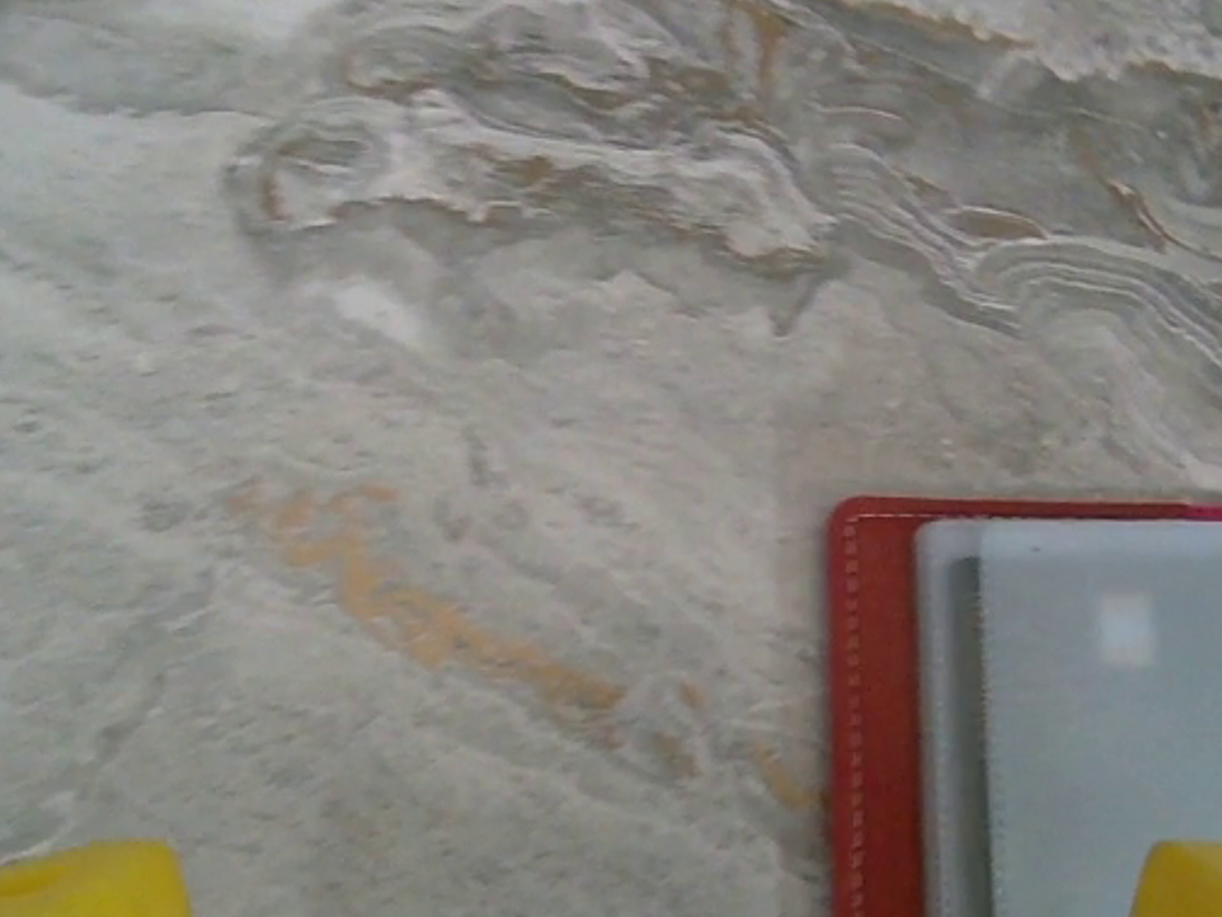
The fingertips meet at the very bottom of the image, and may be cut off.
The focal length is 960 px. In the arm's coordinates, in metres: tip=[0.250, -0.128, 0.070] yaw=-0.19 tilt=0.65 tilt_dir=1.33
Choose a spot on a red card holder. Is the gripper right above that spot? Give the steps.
Red card holder: pixel (871, 573)
Where the gripper would land: (644, 835)
Offset right in the picture ≈ 0.037 m
Offset up in the picture ≈ 0.042 m
Picture right, in the arm's axes = (cos(yaw), sin(yaw)) = (cos(-0.19), sin(-0.19)) = (0.982, -0.189)
Picture up, in the arm's axes = (-sin(yaw), cos(yaw)) = (0.189, 0.982)
Move = offset right × picture right + offset up × picture up = 0.037 × (0.982, -0.189) + 0.042 × (0.189, 0.982) = (0.044, 0.034) m
Target = tip + move = (0.250, -0.128) + (0.044, 0.034) = (0.294, -0.094) m
Distance to move = √(0.044² + 0.034²) = 0.056 m
Lined up (within 0.02 m)? 0.056 ≥ 0.02, so no
